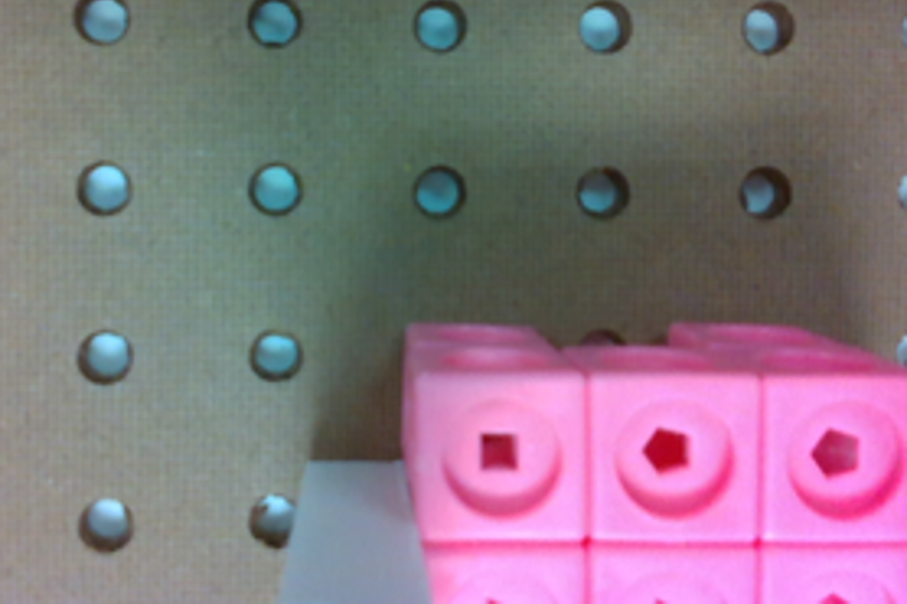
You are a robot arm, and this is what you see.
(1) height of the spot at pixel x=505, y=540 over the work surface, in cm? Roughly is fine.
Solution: Its height is 4 cm.
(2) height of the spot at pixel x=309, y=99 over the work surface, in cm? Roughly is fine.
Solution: Its height is 0 cm.
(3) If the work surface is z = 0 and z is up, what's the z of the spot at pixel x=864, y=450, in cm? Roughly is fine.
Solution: Its height is 4 cm.
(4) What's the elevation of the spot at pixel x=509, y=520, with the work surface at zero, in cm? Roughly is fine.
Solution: Its height is 4 cm.
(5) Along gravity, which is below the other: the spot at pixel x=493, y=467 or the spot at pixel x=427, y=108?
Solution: It's the spot at pixel x=427, y=108.
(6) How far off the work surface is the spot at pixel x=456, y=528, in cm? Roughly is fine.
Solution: It's 4 cm up.
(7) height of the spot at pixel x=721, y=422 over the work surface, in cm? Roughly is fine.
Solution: It's 4 cm up.
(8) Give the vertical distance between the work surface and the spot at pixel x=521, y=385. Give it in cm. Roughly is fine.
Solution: It's 4 cm up.
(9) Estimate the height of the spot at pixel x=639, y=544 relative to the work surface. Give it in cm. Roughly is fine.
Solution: It's 4 cm up.
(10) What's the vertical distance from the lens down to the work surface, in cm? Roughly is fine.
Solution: The camera is at 15 cm.
